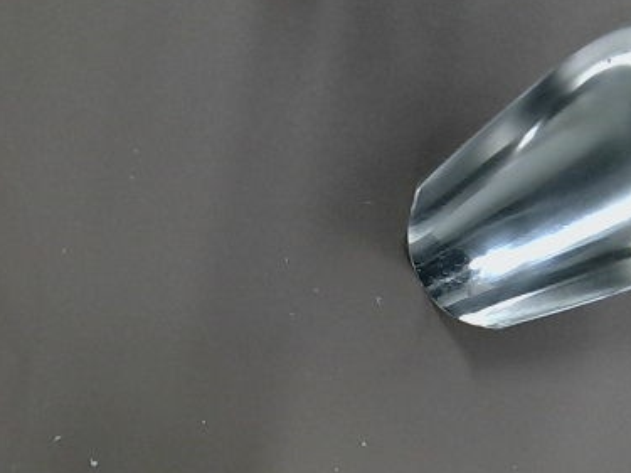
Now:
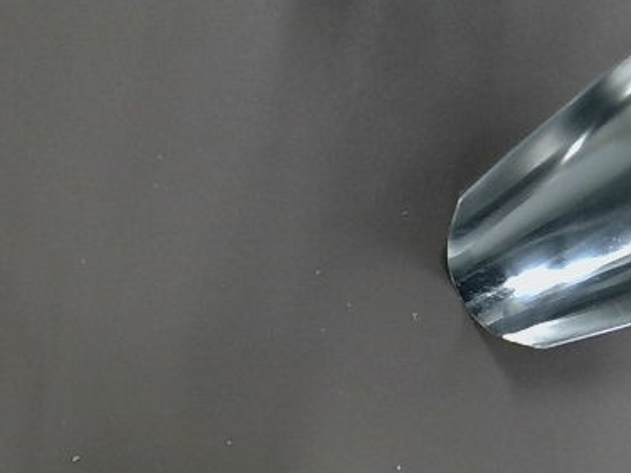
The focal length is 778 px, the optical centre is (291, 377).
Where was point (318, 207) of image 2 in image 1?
[287, 197]
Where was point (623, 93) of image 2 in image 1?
[573, 85]
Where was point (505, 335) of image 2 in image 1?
[462, 317]
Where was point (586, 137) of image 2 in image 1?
[539, 126]
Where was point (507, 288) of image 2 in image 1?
[464, 273]
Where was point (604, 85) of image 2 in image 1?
[553, 79]
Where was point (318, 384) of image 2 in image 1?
[288, 365]
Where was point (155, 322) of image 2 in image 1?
[132, 307]
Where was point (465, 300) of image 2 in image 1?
[425, 284]
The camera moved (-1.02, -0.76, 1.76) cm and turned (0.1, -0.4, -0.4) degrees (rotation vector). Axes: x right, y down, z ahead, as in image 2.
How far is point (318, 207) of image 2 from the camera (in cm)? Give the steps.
Same point in image 1: (287, 197)
Lens distortion: small
Without the rotation = (287, 197) rotated by (-0.1, 0.4, 0.4) degrees = (294, 198)
Disparity in x = 294 − 318 = -24 px
Pixels from centre = 294 − 291 = 3 px
Depth = (focal length × move right − pixels from centre × move ahead) ÷ disparity = (778 × (-1.02) − 3 × 1.76) ÷ (-24) = (-793.56 − 5.28) ÷ (-24) = -798.84 ÷ (-24) = 33.3 cm
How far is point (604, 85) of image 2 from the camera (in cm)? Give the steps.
Same point in image 1: (553, 79)
Lens distortion: small
Without the rotation = (553, 79) rotated by (-0.1, 0.4, 0.4) degrees = (561, 82)
Disparity in x = 561 − 604 = -43 px
Pixels from centre = 561 − 291 = 270 px
Depth = (focal length × move right − pixels from centre × move ahead) ÷ disparity = (778 × (-1.02) − 270 × 1.76) ÷ (-43) = (-793.56 − 475.2) ÷ (-43) = -1268.76 ÷ (-43) = 29.5 cm
